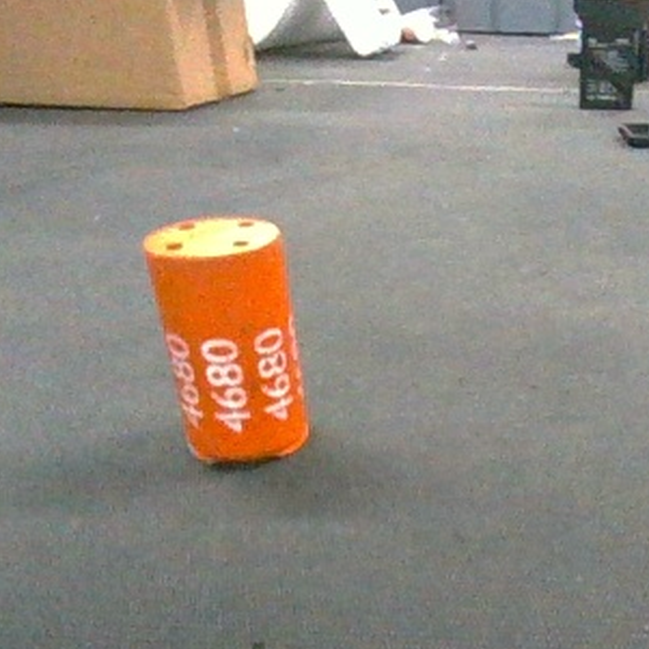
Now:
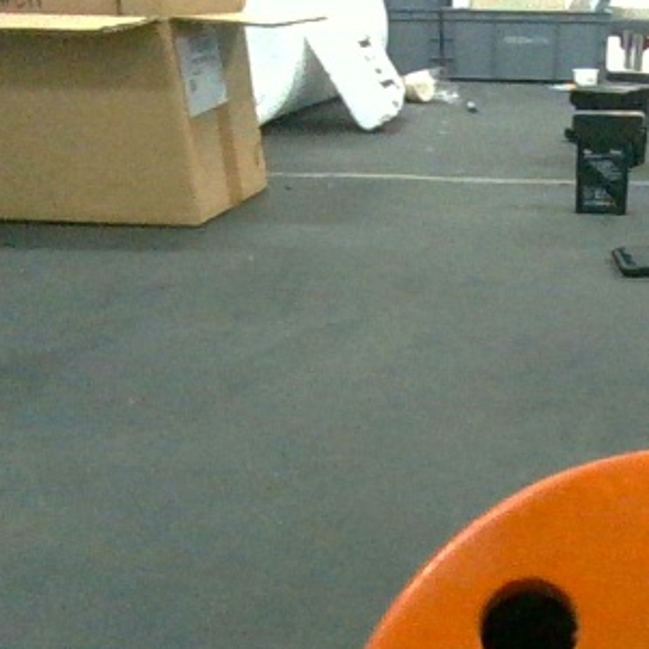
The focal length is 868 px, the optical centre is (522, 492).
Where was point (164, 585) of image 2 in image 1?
[117, 339]
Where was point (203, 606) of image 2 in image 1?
[159, 354]
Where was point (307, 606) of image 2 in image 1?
hidden
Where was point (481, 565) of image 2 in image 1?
moved
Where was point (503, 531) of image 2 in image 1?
moved
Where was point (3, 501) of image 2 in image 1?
out of view
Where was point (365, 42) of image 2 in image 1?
out of view
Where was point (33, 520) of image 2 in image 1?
out of view
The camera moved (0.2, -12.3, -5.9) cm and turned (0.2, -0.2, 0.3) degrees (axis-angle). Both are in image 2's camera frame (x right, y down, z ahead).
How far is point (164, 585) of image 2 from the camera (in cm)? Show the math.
Same point in image 1: (117, 339)
Lens distortion: small
Without the rotation = (117, 339) rotated by (-0.2, 0.2, -0.3) degrees = (120, 344)
Shift in y = 344 - 585 = -241 px
Pixels from centre = 344 - 492 = -148 px
Depth = (focal length * move down - pixels from centre * move ahead) / shift = (868 * (-12.3) - (-148) * (-5.9)) / (-241) = (-10676.4 - 873.2) / (-241) = -11549.6 / (-241) = 47.9 cm
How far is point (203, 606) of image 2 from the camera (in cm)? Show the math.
Same point in image 1: (159, 354)
Lens distortion: small
Without the rotation = (159, 354) rotated by (-0.2, 0.2, -0.3) degrees = (162, 359)
Shift in y = 359 - 606 = -247 px
Pixels from centre = 359 - 492 = -133 px
Depth = (focal length * move down - pixels from centre * move ahead) / shift = (868 * (-12.3) - (-133) * (-5.9)) / (-247) = (-10676.4 - 784.7) / (-247) = -11461.1 / (-247) = 46.4 cm
